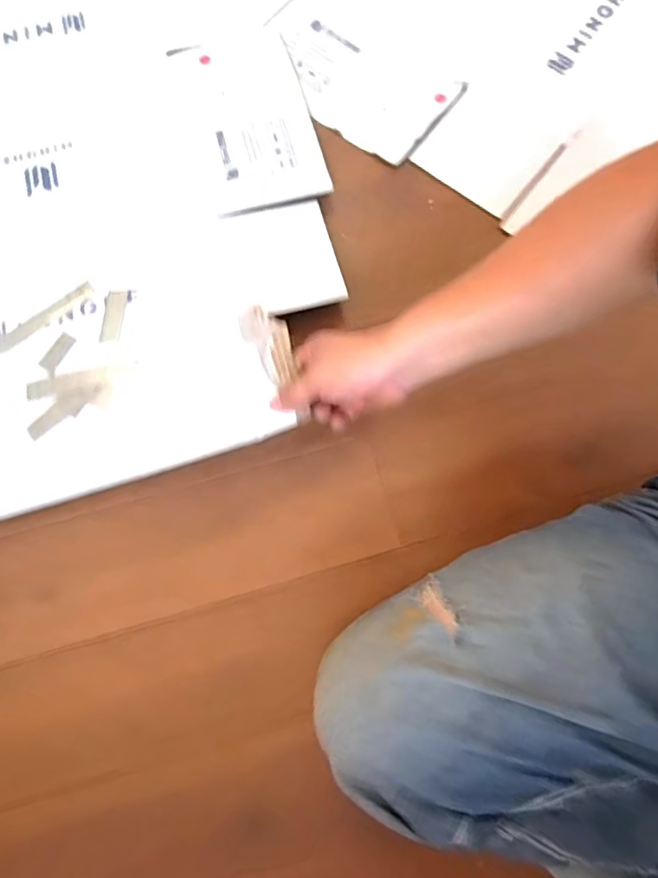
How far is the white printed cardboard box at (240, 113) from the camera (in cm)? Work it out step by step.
Opposite edges: (230, 39), (269, 207)
True size ≈ 21.3 cm
Apparent size = sqrt((269 - 230)^2 + (207 - 39)^2) = 172 px
Focal length ≈ 530 px
Depth = focal length * true size / apparent size = 530 * 21.3 / 172 = 65.6 cm
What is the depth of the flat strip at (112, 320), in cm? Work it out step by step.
Opposite edges: (117, 291), (110, 342)
True size ≈ 5.6 cm
Apparent size = sqrt((117 - 110)^2 + (342 - 291)^2) = 51 px
Depth = focal length * true size / apparent size = 530 * 5.6 / 51 = 58.2 cm
